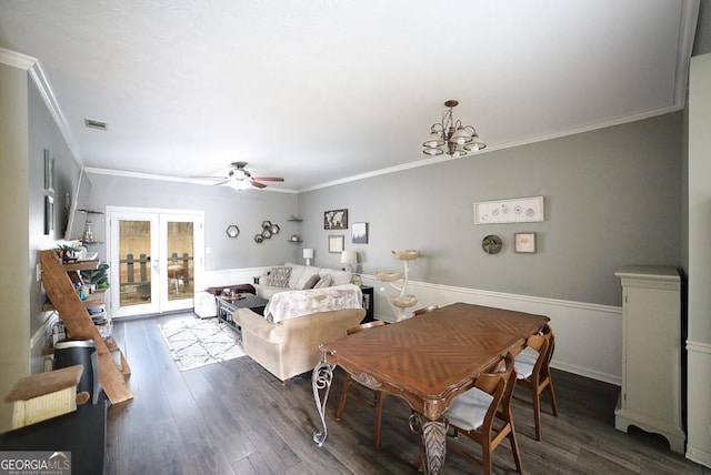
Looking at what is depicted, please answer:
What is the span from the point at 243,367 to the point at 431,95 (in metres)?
3.56

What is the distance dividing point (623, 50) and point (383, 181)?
3751mm

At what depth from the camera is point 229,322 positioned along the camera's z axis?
16.4 feet

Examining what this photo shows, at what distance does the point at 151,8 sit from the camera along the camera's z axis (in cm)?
165

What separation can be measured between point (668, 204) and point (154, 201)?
24.8 ft

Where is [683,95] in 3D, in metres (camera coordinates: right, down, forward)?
(2.88, -1.24, 2.64)

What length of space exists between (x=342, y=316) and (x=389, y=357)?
6.04 feet

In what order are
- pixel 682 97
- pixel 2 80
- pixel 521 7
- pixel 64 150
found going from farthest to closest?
pixel 64 150 > pixel 682 97 > pixel 2 80 > pixel 521 7

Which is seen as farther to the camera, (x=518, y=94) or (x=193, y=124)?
(x=193, y=124)

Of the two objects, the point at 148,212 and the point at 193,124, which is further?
the point at 148,212

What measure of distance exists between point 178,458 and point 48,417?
1375 millimetres

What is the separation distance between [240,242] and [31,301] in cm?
472

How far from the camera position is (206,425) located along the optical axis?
2.49 meters

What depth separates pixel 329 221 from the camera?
266 inches

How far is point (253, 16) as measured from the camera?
5.65 feet

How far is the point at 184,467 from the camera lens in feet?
6.68

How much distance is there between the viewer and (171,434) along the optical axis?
7.82 feet

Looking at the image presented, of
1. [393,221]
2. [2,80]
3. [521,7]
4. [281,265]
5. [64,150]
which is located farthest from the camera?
[281,265]

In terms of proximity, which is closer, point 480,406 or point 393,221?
point 480,406

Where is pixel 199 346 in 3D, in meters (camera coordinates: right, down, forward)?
(-2.18, 1.53, 4.21)

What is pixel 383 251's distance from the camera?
18.3 feet

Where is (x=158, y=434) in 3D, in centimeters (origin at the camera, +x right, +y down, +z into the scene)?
(-156, 156, 238)

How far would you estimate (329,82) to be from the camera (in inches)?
96.7
